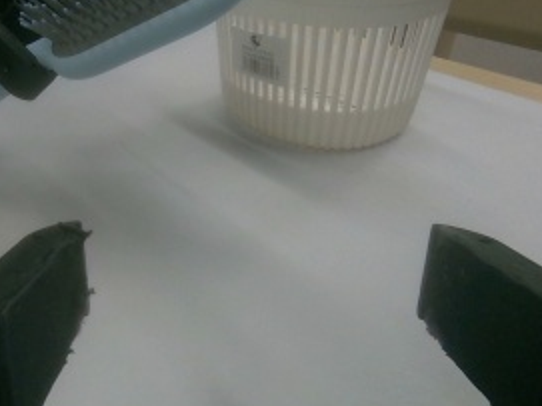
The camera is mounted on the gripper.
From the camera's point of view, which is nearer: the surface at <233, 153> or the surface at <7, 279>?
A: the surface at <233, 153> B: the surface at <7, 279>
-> B
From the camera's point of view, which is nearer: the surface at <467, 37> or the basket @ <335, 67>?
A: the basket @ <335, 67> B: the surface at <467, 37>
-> A
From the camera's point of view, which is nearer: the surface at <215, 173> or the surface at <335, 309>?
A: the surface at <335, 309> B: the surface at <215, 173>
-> A
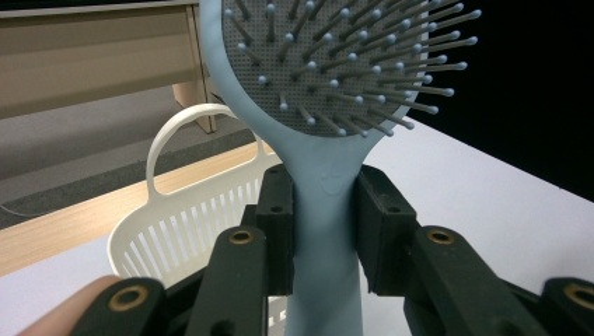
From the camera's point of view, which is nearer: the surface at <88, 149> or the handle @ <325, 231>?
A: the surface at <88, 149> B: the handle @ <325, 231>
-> B
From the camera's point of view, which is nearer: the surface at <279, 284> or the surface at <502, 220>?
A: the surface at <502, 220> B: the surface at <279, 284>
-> B
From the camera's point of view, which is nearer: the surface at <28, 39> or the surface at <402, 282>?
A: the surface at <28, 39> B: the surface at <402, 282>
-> B
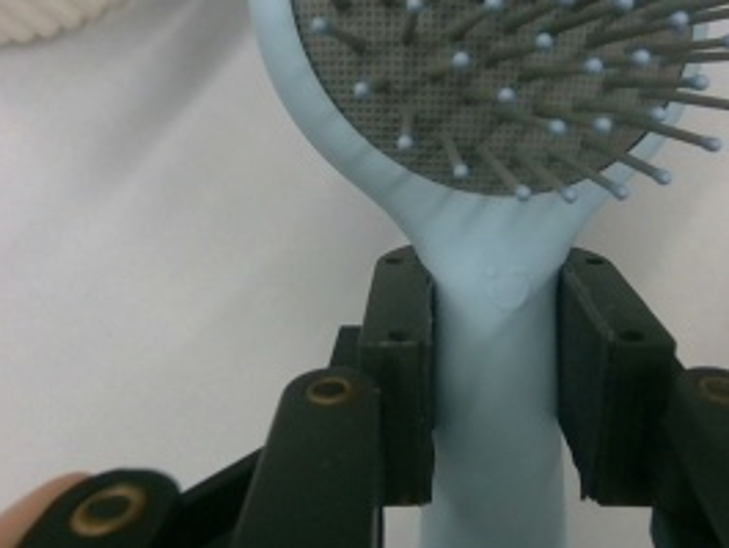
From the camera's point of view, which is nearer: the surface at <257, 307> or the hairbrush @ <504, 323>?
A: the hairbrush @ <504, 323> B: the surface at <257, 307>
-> A
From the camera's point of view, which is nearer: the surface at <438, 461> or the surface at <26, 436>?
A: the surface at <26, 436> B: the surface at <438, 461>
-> B
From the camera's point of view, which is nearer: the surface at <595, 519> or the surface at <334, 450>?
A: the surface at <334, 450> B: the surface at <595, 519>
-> A
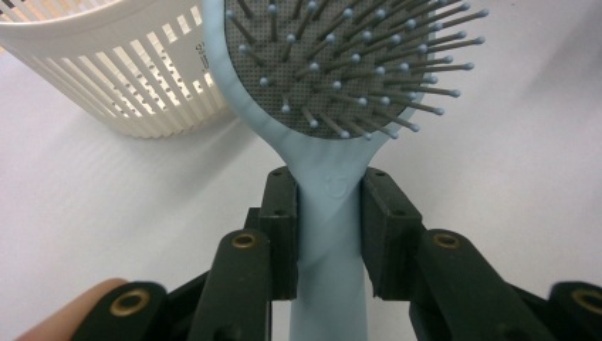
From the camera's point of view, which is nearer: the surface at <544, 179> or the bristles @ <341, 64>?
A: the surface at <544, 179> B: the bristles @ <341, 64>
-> B
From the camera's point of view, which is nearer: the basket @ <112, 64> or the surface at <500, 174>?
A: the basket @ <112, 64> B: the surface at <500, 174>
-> A
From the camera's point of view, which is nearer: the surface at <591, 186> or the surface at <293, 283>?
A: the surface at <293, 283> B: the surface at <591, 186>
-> A
